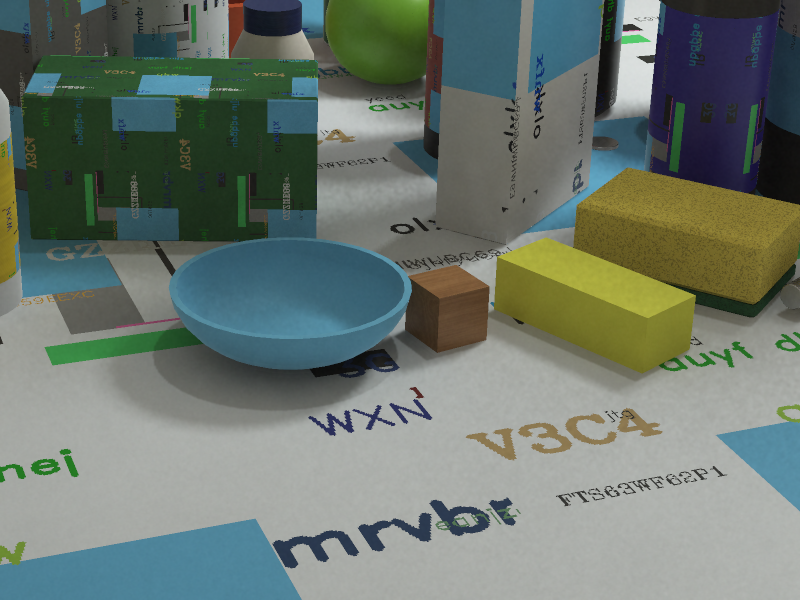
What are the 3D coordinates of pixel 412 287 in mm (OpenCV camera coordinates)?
(5, -5, 708)

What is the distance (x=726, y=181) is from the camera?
2.714 ft

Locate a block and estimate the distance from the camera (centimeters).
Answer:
(447, 308), 69.5 centimeters

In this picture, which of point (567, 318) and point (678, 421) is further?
point (567, 318)

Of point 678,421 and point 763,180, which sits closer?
point 678,421

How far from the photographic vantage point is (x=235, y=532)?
22.62 inches

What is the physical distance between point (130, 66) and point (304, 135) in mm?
98

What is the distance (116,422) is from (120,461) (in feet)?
0.096

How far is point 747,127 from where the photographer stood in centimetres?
81.9

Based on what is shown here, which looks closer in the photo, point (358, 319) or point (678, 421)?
point (678, 421)

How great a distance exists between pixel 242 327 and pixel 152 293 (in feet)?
0.193

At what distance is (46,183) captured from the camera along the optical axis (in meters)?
0.783

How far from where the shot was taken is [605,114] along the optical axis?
988 millimetres

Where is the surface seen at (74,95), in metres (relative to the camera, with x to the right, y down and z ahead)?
(-0.149, -0.093, 0.768)

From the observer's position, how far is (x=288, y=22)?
0.852 meters

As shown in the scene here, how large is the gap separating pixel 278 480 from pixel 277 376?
8.0 cm

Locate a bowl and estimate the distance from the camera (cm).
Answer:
(290, 300), 73.0 cm

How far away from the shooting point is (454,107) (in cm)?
79.4

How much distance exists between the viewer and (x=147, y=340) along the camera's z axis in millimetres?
704
